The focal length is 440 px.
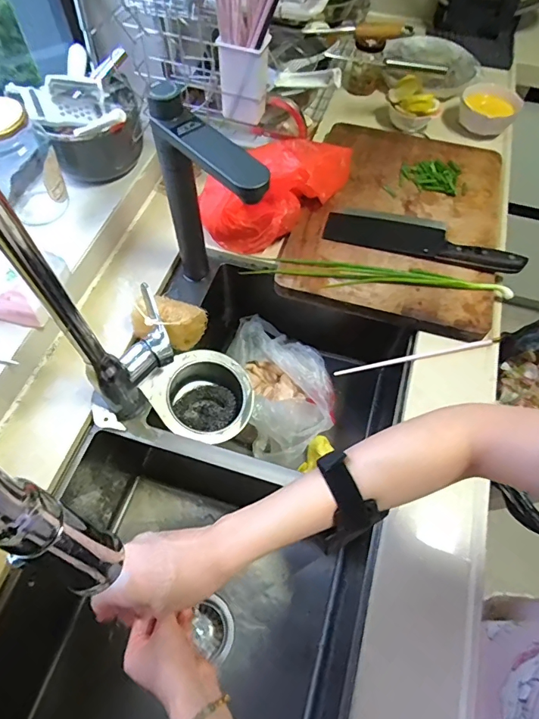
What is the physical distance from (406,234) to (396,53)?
1.677ft

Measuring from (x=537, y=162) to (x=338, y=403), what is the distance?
3.499 feet

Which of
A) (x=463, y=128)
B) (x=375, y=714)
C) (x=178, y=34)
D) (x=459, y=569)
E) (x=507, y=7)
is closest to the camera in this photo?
(x=375, y=714)

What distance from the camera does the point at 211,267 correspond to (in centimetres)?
73.5

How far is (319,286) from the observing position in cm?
64.4

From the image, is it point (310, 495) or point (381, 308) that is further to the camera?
point (381, 308)

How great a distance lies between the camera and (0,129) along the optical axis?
56.3 centimetres

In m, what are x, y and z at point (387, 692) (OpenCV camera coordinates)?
(0.116, 0.328, 0.435)

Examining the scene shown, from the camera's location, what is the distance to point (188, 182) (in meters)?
0.55

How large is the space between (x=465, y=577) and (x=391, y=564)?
0.08 m

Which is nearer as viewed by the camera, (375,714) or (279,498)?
(279,498)

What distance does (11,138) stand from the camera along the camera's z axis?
0.57 meters

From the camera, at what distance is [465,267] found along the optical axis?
659 mm

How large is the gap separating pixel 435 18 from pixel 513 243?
791 mm

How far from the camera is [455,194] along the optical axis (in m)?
0.74

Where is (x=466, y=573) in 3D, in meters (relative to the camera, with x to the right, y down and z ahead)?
(0.218, 0.236, 0.488)

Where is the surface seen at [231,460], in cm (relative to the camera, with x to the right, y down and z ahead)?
(-4.9, 12.8, 56.1)

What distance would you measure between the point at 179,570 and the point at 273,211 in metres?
0.51

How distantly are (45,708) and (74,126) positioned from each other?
0.81 m

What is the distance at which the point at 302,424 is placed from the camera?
0.73 m

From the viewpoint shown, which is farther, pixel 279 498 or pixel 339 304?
pixel 339 304

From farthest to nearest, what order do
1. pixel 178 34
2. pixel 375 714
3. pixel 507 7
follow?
pixel 507 7 > pixel 178 34 > pixel 375 714

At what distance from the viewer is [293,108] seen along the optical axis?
2.194 ft
